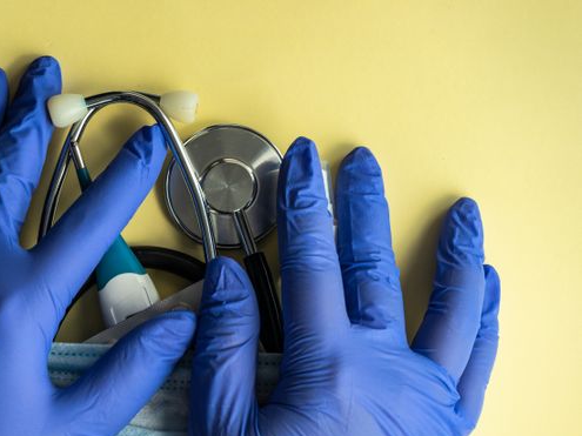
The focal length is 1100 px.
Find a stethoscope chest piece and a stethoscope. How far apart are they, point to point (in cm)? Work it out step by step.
Stethoscope chest piece: at (227, 182), depth ≈ 40.6 cm
Stethoscope: at (194, 190), depth ≈ 38.6 cm
Offset in the image plane ≈ 1.3 cm
Depth offset = 40.6 - 38.6 = 2.0 cm
Straight-line distance = √(offset in the image plane² + depth offset²) = √(1.3² + 2.0²) = 2.4 cm
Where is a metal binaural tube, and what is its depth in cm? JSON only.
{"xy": [171, 141], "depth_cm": 39.0}
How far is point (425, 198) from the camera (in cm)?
41.5
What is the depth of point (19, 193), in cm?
39.4
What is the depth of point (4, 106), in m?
0.412
